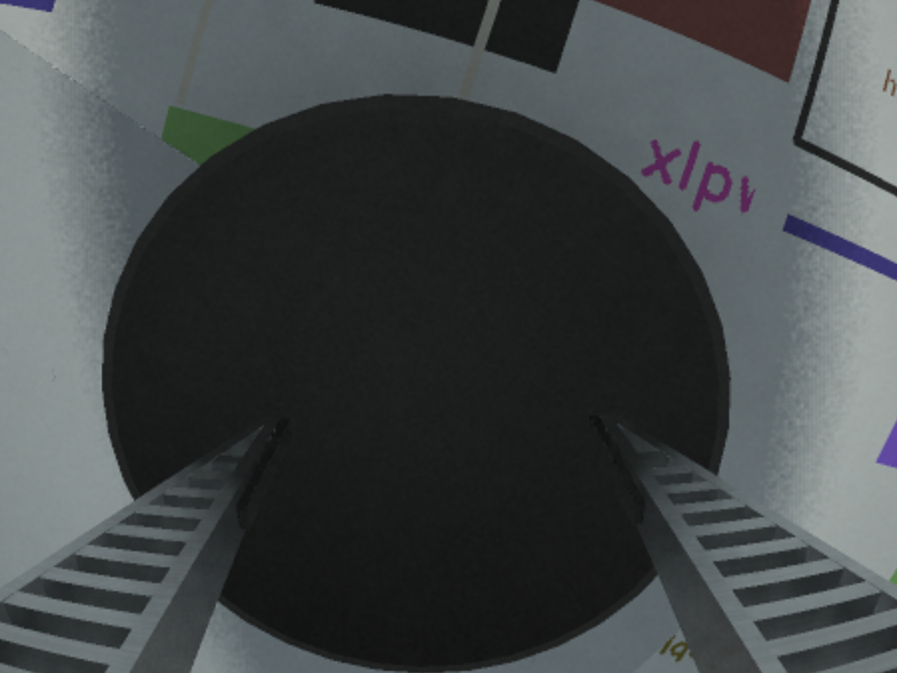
[request] How should the TCP move vertically in its camera image, up or down, to point straight at the point at (272, 94)?
[reply] Up
[request] how much do we translate the arm in the plane at right angles to the fingers to target the point at (892, 252)
Use metres.
[reply] Right by 0.148 metres and up by 0.030 metres
[request] The point at (892, 252): still ahead of the fingertips after they advance 0.07 metres in the direction they face? Return a boolean.
[reply] False
[request] Approach-axis distance from fingertips to the bowl seen at (416, 374), please. Use metres.
[reply] Roughly 0.051 metres
[request] aim check on the bowl seen at (416, 374), tolerance 0.024 metres
Return a boolean.
[reply] True
[request] How much farther forward along the tool axis is the point at (272, 94) than the fingertips? Use metres.
[reply] Roughly 0.057 metres
[request] Could you tell me how far to the left or right the point at (272, 94) is from the fingers? Use metres.
[reply] Left by 0.047 metres
